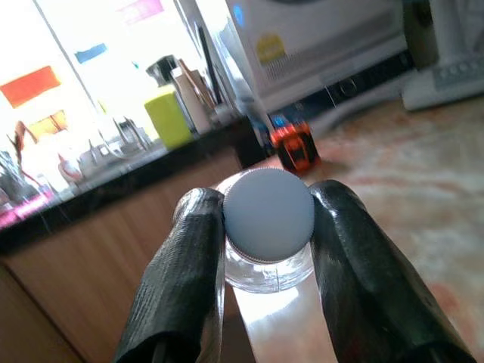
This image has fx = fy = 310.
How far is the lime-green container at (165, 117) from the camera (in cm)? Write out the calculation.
True size ≈ 11.1 cm
Opposite edges: (153, 122), (181, 112)
Size in the image = √((181 - 153)² + (122 - 112)²) = 30 px
Depth = focal length · true size / size in the image = 310 · 11.1 / 30 = 114.7 cm
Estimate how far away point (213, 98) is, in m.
1.139
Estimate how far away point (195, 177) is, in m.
1.104
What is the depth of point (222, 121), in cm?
110.3
